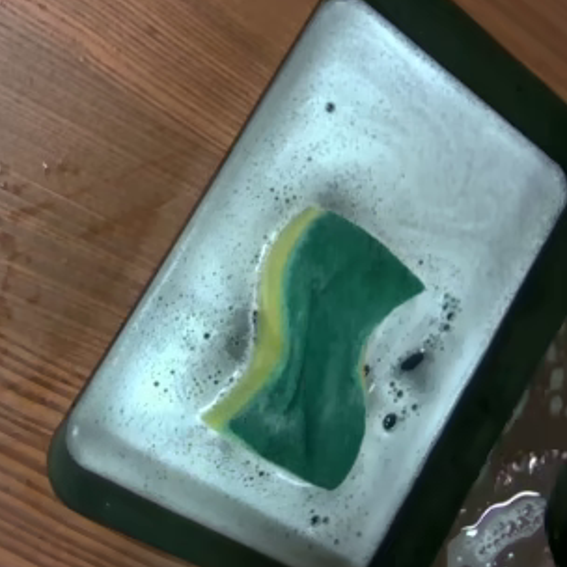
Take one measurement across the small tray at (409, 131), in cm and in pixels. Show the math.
Real size ≈ 30.5 cm
Edge pixels: (202, 565), (512, 58)
Apparent size = √((512 − 202)² + (565 − 58)²) = 594 px
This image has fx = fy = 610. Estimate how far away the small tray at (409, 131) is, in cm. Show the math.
Distance = focal length × real size ÷ apparent size = 610 × 30.5 ÷ 594 = 31.3 cm
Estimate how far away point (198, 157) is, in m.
0.283
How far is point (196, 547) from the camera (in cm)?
29.3
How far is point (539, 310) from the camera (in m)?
0.330
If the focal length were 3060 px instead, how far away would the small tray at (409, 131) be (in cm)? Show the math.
Distance = focal length × real size ÷ apparent size = 3060 × 30.5 ÷ 594 = 157.1 cm
